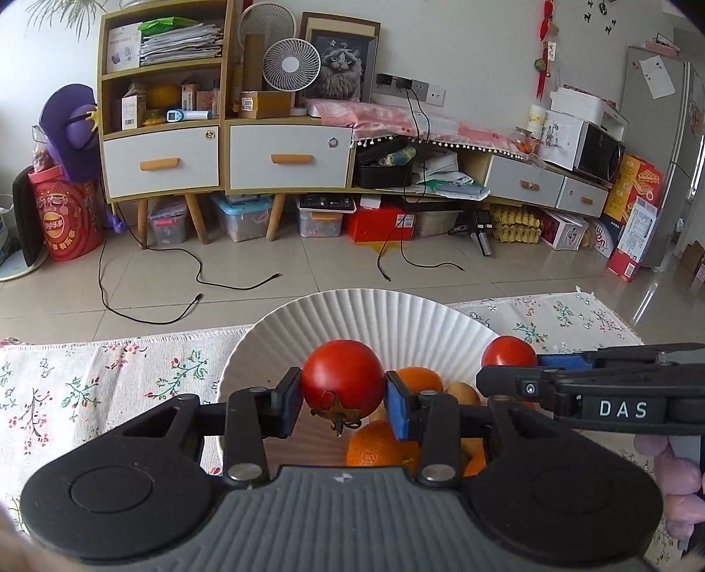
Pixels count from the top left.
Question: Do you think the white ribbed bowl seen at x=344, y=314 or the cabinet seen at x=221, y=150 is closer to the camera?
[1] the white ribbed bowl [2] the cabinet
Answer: 1

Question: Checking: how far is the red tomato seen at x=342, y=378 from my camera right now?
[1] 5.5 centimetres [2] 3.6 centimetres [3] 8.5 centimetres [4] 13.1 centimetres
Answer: 4

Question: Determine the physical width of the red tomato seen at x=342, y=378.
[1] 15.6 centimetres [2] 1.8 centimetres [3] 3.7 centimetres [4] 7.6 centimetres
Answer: 3

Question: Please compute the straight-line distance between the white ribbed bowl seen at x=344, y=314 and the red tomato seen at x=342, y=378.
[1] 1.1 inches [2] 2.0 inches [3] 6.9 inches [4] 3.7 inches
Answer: 4

